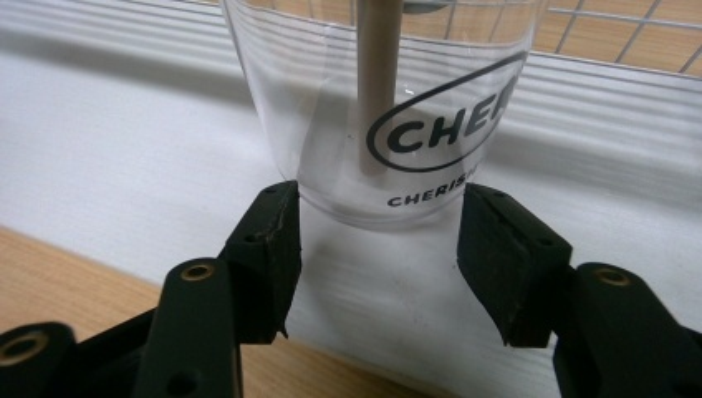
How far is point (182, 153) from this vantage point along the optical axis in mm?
145

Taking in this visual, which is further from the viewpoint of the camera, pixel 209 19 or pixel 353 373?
pixel 209 19

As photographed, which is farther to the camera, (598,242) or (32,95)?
(32,95)

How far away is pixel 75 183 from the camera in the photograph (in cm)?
13.9

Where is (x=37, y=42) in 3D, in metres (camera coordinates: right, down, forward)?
(-0.168, -0.085, 0.192)

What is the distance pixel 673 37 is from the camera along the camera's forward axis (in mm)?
189

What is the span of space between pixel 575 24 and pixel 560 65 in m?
0.065

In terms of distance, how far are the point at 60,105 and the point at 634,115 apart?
24.7 centimetres

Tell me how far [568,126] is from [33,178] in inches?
8.31

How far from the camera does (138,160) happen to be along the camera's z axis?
0.144 meters

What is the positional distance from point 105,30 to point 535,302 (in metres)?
0.239

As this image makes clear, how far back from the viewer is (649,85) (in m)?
0.151

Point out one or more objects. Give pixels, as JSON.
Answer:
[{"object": "clear plastic cup", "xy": [381, 108]}]

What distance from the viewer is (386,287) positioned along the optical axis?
101mm

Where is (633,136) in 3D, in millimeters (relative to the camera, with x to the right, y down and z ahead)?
(107, -24, 135)

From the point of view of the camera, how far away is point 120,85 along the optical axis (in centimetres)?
16.9

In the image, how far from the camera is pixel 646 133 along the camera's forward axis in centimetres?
13.5

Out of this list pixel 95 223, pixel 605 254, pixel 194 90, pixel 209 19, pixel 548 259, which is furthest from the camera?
pixel 209 19
